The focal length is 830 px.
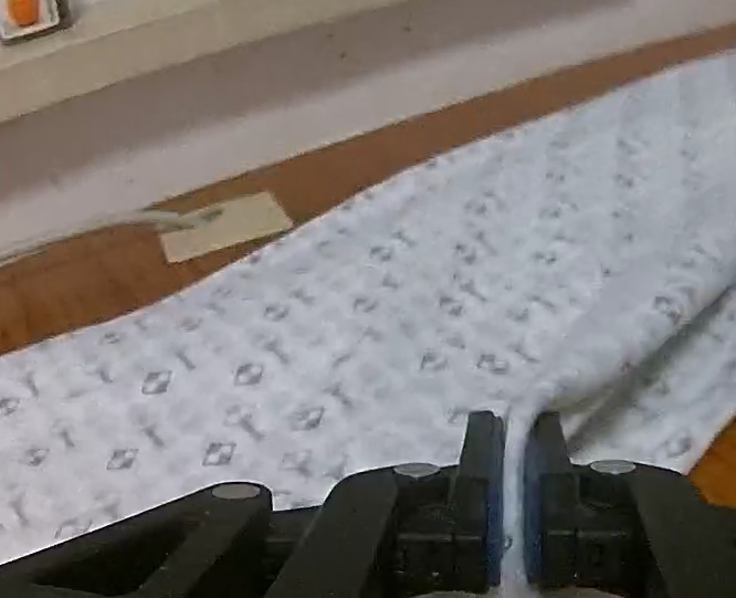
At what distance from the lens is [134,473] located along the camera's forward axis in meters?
0.249

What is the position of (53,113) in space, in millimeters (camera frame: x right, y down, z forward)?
(-175, -96, 424)

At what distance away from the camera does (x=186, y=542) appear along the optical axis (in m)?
0.086

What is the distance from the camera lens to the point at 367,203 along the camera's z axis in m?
0.387

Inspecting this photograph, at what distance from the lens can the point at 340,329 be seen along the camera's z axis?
0.980 ft

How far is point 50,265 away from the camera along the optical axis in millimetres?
419

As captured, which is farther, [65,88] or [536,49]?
[536,49]

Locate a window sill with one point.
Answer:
(276, 8)

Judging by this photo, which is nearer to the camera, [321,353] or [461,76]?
[321,353]

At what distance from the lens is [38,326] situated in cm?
37.0

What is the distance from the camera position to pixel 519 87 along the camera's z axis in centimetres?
57.0

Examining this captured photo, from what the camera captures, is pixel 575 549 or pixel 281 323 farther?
pixel 281 323

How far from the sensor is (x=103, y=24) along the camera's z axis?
0.412 m

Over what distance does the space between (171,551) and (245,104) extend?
42.4cm

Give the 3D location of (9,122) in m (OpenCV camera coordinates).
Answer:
(-0.197, -0.089, 0.412)

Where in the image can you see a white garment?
(387,295)

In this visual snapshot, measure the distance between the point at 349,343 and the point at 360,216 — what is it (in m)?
0.101

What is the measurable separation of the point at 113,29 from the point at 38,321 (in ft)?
0.485

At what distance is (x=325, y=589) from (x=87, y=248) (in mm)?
389
